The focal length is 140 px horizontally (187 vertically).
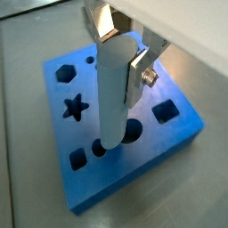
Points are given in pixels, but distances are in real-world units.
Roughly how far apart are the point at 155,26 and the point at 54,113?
8.08 inches

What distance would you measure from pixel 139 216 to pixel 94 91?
0.174 metres

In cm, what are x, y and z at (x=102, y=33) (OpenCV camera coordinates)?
(-0.8, -5.7, 13.0)

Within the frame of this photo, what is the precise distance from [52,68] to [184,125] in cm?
25.9

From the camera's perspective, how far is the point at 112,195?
22.8 centimetres

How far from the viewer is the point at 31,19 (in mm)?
462

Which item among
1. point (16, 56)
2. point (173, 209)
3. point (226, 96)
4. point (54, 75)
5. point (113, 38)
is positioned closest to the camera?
point (113, 38)

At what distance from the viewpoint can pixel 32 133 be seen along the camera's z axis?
27.7 cm

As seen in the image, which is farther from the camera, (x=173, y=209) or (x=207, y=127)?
(x=207, y=127)

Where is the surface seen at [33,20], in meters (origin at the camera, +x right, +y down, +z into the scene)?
(-0.258, -0.234, 0.458)

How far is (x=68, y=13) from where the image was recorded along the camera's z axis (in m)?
0.477

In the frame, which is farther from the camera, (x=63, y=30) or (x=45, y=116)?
(x=63, y=30)

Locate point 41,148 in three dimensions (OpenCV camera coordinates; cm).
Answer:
(-13.3, 4.7, 26.3)

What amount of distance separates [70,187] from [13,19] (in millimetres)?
500

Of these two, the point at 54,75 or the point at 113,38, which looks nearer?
the point at 113,38

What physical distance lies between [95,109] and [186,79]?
0.244m

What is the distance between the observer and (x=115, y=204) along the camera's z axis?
0.223m

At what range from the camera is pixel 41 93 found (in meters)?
0.322

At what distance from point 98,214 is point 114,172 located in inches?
2.58

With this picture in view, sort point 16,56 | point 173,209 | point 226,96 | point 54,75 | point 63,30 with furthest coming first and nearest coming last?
point 63,30 > point 16,56 > point 226,96 > point 54,75 > point 173,209

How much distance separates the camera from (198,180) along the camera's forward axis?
239 millimetres

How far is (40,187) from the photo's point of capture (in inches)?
9.18

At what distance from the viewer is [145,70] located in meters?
0.110
